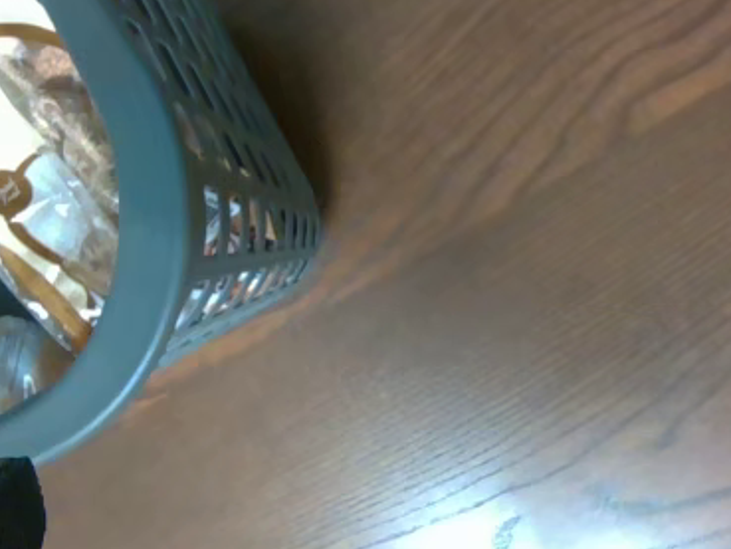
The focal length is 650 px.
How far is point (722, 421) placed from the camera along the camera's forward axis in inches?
14.86

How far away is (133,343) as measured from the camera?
16.4cm

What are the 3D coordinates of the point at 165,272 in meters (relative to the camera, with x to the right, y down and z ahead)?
(-0.049, 0.000, 0.161)

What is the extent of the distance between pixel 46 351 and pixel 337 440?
0.192 meters

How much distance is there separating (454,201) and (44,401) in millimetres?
294

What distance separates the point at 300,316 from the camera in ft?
1.471

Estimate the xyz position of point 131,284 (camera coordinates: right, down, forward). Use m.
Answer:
(-0.058, 0.003, 0.163)

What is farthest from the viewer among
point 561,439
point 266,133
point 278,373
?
point 278,373

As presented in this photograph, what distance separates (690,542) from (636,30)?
0.317 metres

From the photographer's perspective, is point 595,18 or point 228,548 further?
point 228,548

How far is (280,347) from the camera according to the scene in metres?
0.453

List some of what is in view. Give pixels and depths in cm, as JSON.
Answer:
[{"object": "container", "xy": [169, 220], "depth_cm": 16.1}]

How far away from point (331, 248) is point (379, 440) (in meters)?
0.134

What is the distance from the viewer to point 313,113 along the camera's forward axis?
44.0 centimetres

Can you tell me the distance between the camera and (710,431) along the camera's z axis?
1.245 ft

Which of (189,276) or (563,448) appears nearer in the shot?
(189,276)

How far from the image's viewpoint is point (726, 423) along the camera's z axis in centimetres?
37.7

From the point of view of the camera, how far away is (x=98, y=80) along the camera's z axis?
0.166 m
